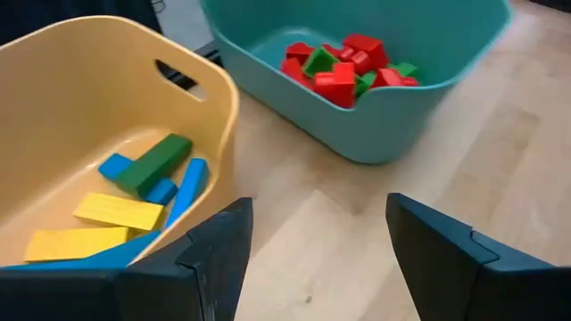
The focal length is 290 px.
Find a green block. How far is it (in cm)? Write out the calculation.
Pixel: (161, 160)
Edge pixels: (125, 191), (185, 137)
Size in the image = √((185 - 125)² + (191 - 137)²) = 81 px
Physical size ≈ 7.2 cm
Distance from the camera = focal length · physical size / size in the image = 290 · 7.2 / 81 = 25.8 cm
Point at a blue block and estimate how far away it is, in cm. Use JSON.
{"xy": [193, 185], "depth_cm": 25.3}
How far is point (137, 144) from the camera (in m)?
0.300
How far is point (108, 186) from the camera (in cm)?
27.4
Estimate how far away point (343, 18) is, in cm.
37.8
